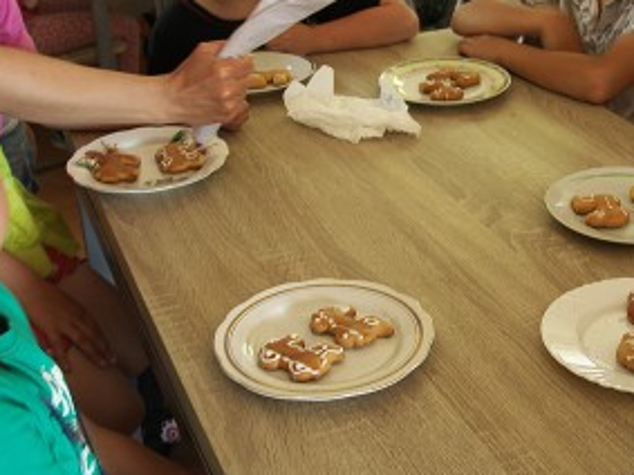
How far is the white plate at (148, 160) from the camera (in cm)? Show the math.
Edge pixels: (66, 164), (228, 156)
Actual span ≈ 25.1 cm
Apparent span = √((228 - 66)² + (164 - 156)²) = 162 px
Focal length ≈ 1040 px
Depth = focal length · actual span / apparent span = 1040 · 25.1 / 162 = 161.1 cm
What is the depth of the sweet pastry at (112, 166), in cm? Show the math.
Edge pixels: (84, 165), (141, 165)
Actual span ≈ 8.7 cm
Apparent span = 141 - 84 = 57 px
Depth = focal length · actual span / apparent span = 1040 · 8.7 / 57 = 158.7 cm
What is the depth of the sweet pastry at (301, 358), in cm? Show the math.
Edge pixels: (259, 349), (336, 365)
Actual span ≈ 8.3 cm
Apparent span = √((336 - 259)² + (365 - 349)²) = 79 px
Depth = focal length · actual span / apparent span = 1040 · 8.3 / 79 = 109.3 cm
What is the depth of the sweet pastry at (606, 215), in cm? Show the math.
Edge pixels: (582, 219), (630, 217)
Actual span ≈ 6.2 cm
Apparent span = √((630 - 582)² + (219 - 217)²) = 48 px
Depth = focal length · actual span / apparent span = 1040 · 6.2 / 48 = 134.3 cm
